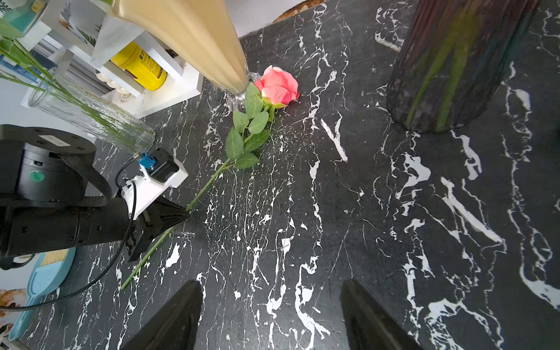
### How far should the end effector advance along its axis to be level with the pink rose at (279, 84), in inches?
Looks like 11.6 inches.

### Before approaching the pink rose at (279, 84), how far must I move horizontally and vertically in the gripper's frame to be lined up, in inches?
The sideways and vertical offset from the gripper's axis to the pink rose at (279, 84) is 0.2 inches to the right and 2.8 inches up.

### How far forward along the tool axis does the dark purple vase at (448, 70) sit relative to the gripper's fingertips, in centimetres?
Close to 13.7 centimetres.

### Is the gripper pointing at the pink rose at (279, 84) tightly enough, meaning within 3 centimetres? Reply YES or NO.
NO.

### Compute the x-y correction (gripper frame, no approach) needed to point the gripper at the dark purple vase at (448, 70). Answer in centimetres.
Move the gripper 15.3 centimetres to the right and 9.0 centimetres up.

